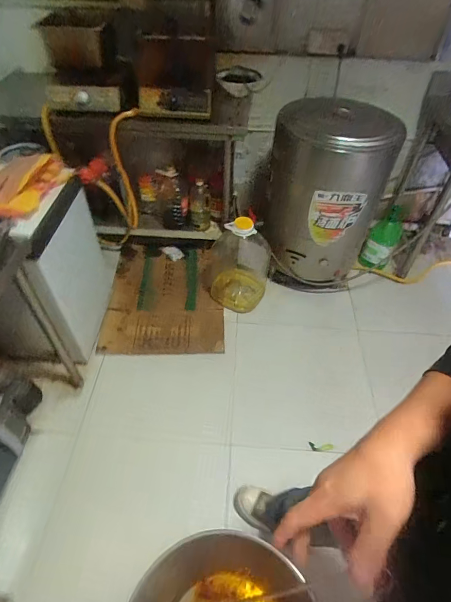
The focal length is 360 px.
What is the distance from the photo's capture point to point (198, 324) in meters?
1.730

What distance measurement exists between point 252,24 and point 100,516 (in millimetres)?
1887

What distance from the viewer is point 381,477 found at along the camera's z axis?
1.061 feet

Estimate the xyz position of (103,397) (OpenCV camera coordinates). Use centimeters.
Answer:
(-51.3, 40.3, 149.4)

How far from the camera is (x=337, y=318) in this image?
6.000ft

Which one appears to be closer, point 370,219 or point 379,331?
point 379,331

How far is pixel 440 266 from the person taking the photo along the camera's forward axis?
6.511ft

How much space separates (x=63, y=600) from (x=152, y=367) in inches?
32.13

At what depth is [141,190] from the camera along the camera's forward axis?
1754 millimetres

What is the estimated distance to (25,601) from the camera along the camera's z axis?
1.049 meters

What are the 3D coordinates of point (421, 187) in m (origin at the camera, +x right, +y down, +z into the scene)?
(1.074, -0.621, 1.947)

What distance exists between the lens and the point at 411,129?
1734mm

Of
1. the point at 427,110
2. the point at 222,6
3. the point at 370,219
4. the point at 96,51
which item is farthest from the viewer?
the point at 370,219

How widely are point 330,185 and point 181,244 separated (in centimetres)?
86.4

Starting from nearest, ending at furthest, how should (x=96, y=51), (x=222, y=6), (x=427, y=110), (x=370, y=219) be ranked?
1. (x=96, y=51)
2. (x=222, y=6)
3. (x=427, y=110)
4. (x=370, y=219)

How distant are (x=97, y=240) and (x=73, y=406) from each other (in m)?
0.867

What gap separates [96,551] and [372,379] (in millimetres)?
1354

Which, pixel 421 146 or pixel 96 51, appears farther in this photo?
pixel 421 146

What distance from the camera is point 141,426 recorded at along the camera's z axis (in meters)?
1.427

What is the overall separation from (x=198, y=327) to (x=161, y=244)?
0.555 meters

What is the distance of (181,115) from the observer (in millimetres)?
1337

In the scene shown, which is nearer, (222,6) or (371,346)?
(222,6)

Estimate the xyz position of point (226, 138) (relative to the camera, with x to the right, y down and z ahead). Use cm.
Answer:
(0.5, -66.5, 146.1)
